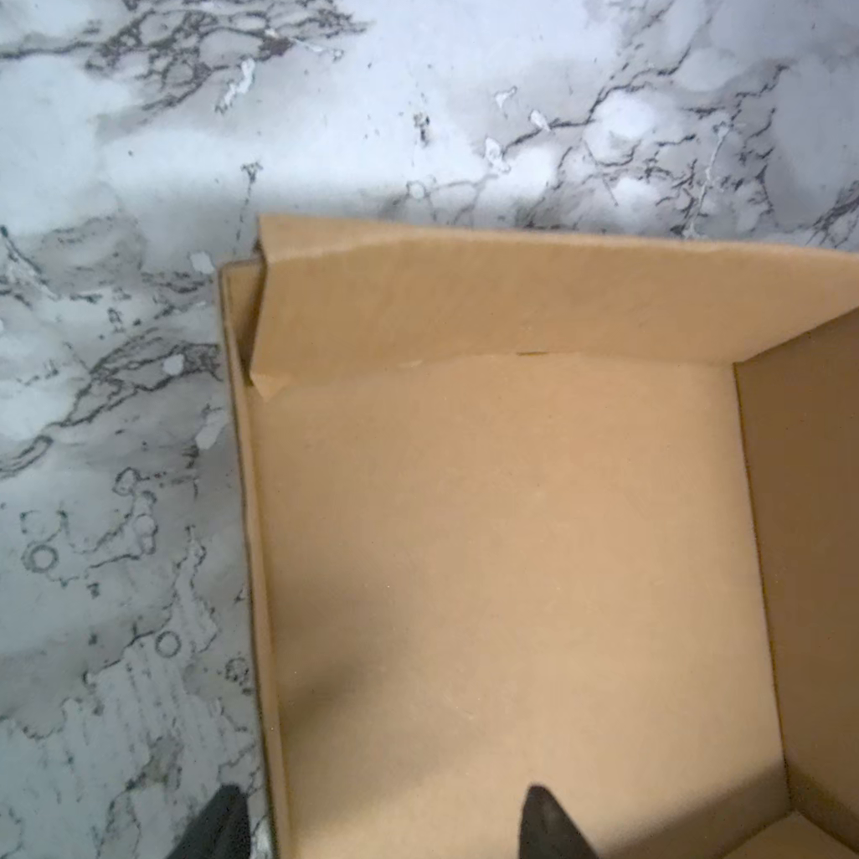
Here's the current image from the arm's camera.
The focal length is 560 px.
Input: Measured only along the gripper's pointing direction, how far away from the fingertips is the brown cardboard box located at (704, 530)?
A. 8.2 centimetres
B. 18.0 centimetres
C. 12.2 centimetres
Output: A.
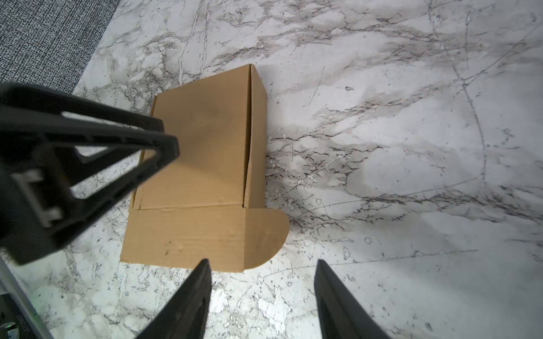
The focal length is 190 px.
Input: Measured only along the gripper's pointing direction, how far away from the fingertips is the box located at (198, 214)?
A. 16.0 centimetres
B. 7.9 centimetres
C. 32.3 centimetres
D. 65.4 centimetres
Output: B.
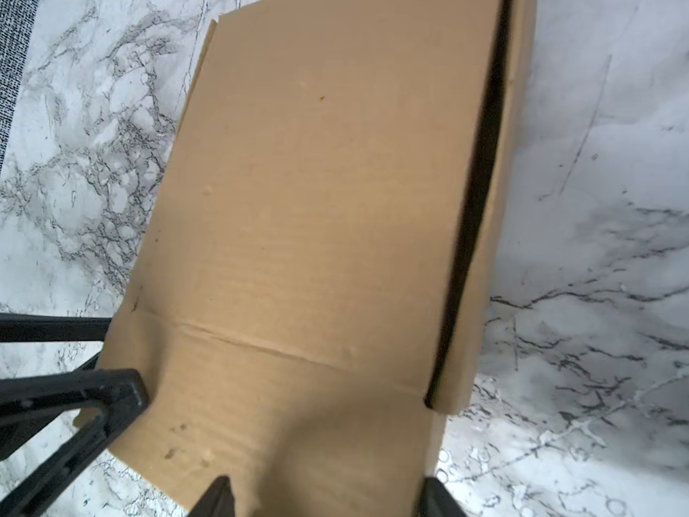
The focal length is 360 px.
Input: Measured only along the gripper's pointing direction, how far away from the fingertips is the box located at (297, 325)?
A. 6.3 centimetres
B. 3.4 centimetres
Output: B.
